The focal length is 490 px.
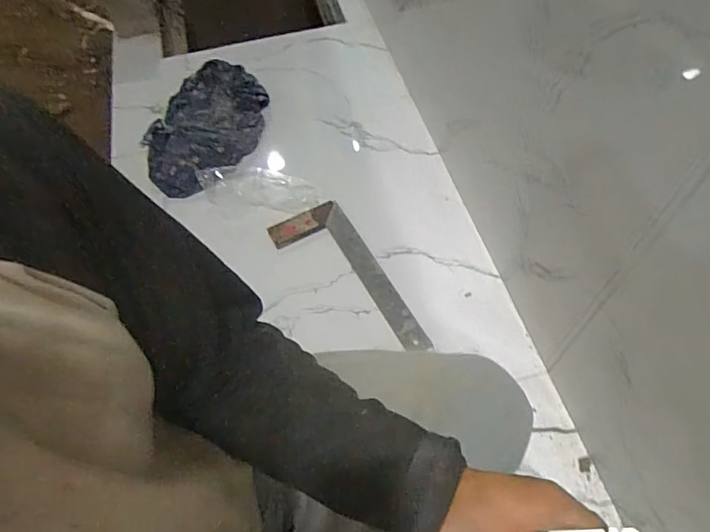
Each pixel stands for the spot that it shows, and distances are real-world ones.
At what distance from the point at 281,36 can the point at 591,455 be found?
1.085 m

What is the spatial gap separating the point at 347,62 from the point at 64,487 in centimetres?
109.5

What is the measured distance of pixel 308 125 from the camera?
100.9 cm

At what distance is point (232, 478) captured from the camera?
1.234 feet

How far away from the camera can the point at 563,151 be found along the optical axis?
52.7 cm

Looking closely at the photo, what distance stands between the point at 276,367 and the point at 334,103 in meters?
0.780

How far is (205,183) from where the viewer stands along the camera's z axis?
89.0 centimetres

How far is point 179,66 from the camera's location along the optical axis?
108.3 centimetres

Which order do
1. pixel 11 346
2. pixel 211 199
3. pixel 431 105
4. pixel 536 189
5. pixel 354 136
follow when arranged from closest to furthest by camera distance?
pixel 11 346 < pixel 536 189 < pixel 211 199 < pixel 354 136 < pixel 431 105

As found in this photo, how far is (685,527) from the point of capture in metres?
0.499

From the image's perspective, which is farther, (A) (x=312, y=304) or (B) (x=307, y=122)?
(B) (x=307, y=122)

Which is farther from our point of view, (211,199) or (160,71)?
(160,71)

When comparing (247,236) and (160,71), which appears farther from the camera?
(160,71)

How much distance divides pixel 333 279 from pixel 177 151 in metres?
0.387

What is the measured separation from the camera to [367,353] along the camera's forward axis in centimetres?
58.1

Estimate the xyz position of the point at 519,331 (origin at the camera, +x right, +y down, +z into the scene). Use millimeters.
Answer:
(239, 95, 715)

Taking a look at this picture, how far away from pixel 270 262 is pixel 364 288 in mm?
161

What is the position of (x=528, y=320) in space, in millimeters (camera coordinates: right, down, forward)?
(249, 78, 707)

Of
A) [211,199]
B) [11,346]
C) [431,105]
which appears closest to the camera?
[11,346]

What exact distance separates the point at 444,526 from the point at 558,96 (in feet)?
1.340

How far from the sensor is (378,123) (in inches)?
38.90

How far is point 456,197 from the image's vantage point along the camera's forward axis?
2.882ft

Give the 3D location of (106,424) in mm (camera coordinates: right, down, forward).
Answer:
(-118, 75, 233)
